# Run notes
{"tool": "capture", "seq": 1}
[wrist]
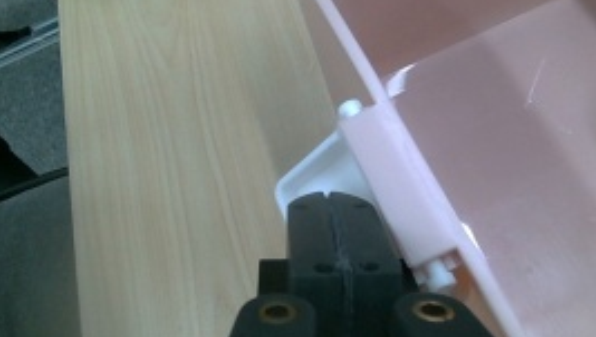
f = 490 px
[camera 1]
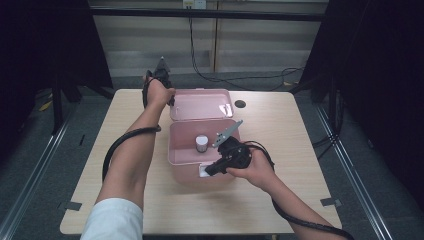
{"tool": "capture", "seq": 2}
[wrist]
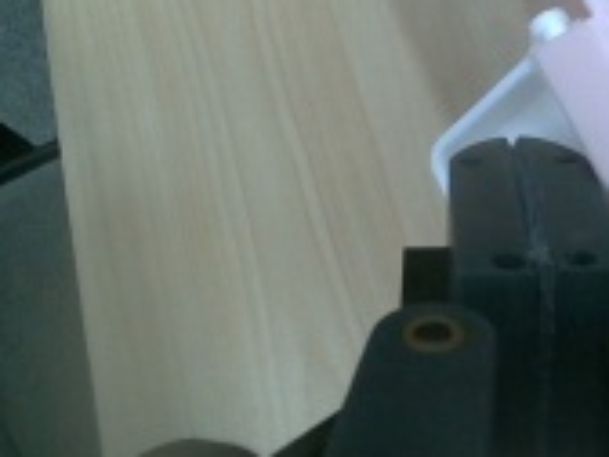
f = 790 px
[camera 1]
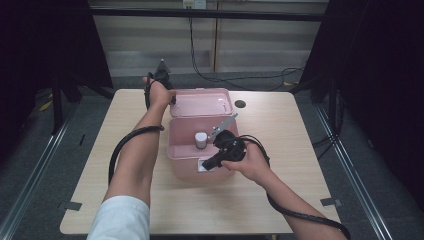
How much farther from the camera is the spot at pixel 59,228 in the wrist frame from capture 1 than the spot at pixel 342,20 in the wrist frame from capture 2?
0.078 m

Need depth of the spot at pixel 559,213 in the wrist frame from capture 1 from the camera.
0.205 m

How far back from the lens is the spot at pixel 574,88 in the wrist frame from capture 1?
0.226 m

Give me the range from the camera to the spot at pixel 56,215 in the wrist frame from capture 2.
0.369 m

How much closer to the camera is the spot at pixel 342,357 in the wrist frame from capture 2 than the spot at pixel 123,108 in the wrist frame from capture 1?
0.059 m

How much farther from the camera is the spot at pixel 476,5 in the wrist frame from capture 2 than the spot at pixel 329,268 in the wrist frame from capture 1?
0.149 m

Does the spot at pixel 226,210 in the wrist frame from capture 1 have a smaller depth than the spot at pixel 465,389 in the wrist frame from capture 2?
No

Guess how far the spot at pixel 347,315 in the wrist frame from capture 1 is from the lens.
0.081 m

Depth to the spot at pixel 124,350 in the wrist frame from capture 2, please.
0.257 m

